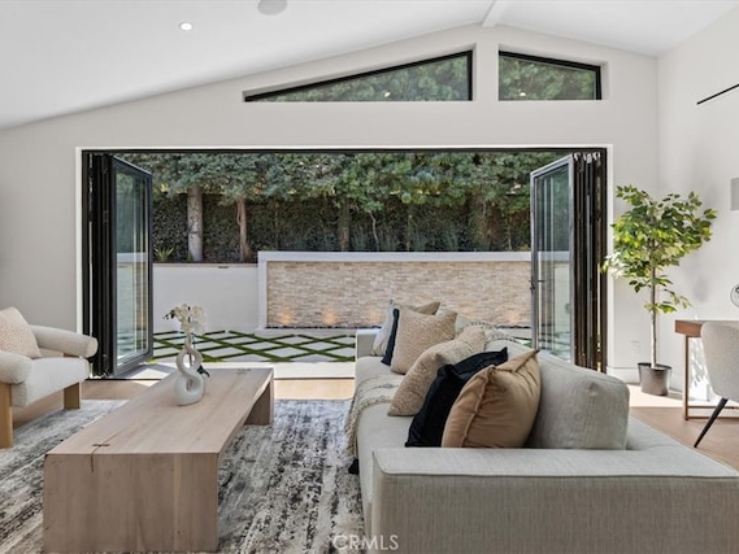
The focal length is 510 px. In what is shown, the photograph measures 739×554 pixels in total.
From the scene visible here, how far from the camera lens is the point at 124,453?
189 cm

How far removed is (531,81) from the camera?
4.77 metres

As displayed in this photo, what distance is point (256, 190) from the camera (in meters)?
9.27

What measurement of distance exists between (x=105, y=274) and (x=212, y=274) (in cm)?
414

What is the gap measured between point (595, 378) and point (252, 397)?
6.02ft

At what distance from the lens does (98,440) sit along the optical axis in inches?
79.9

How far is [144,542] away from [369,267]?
7.09 meters

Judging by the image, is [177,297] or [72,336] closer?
[72,336]

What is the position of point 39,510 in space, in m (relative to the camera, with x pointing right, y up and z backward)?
(-1.44, -1.02, -2.19)

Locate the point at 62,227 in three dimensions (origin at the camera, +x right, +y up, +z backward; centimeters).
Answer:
(-281, 45, -460)

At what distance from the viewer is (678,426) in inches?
140

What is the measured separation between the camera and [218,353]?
264 inches

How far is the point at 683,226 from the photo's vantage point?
160 inches

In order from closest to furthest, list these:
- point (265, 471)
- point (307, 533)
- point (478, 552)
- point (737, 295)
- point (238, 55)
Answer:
1. point (478, 552)
2. point (307, 533)
3. point (265, 471)
4. point (737, 295)
5. point (238, 55)

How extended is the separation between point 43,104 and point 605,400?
4755 mm

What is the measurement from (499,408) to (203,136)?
13.1 feet

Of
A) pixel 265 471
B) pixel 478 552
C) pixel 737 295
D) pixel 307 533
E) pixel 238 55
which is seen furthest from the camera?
pixel 238 55

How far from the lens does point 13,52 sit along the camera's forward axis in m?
3.40

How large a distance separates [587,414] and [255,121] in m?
4.00

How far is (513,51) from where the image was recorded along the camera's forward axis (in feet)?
15.7

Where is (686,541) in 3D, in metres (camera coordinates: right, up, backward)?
(0.79, -0.66, -1.29)

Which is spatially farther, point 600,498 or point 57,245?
point 57,245

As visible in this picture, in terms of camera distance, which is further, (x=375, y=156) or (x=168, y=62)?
(x=375, y=156)
